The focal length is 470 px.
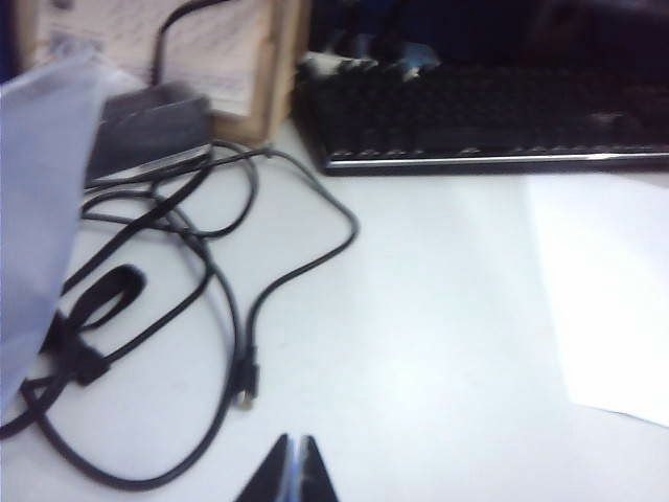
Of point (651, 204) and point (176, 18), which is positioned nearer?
point (176, 18)

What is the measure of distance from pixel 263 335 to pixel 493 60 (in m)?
0.436

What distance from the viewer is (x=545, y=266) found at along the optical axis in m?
0.340

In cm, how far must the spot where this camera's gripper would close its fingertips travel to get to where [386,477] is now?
12.9

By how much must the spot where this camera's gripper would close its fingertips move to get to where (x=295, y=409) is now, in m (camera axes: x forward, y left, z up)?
(0.127, 0.013, -0.035)

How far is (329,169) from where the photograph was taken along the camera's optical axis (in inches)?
14.58

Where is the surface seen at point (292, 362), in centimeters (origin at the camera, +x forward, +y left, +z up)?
(24.0, 2.6, -5.6)

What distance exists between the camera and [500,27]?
0.513 meters

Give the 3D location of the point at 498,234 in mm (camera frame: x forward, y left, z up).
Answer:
(359, -117, 13)

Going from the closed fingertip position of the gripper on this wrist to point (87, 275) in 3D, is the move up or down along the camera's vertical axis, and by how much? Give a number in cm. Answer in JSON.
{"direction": "up", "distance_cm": 2.5}

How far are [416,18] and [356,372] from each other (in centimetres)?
41.5

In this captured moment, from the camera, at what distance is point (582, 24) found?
0.504m

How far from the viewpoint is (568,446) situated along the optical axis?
23.5 cm

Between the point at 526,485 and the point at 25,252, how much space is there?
263 millimetres

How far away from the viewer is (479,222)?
14.44 inches

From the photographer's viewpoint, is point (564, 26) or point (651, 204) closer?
point (651, 204)

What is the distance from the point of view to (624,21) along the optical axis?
0.493 metres

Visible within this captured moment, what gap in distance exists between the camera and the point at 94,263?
0.858 feet

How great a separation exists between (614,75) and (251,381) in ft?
1.760

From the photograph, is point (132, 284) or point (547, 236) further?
point (547, 236)

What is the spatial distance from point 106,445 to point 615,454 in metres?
0.236

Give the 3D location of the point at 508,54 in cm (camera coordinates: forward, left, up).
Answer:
(53.0, -18.4, 22.0)

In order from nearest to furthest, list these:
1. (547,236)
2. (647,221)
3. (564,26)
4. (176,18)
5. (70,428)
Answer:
(70,428) → (176,18) → (547,236) → (647,221) → (564,26)

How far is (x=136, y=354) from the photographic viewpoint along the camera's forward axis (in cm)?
22.8

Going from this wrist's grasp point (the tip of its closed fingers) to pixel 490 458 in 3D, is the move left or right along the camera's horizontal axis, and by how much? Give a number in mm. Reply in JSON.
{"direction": "right", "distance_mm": 78}

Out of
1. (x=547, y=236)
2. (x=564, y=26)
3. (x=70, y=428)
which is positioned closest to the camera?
(x=70, y=428)

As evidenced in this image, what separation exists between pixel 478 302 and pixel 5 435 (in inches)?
9.79
